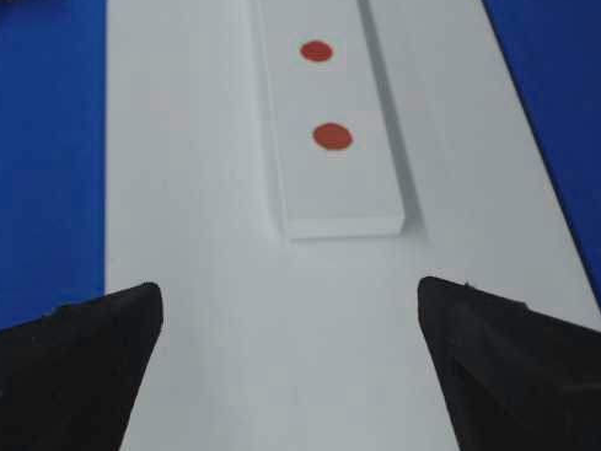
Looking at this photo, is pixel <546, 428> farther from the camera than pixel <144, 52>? No.
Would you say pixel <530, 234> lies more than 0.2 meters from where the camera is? Yes.
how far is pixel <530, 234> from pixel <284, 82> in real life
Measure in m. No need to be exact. 0.15 meters.
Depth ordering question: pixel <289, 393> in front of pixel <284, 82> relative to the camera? Yes.
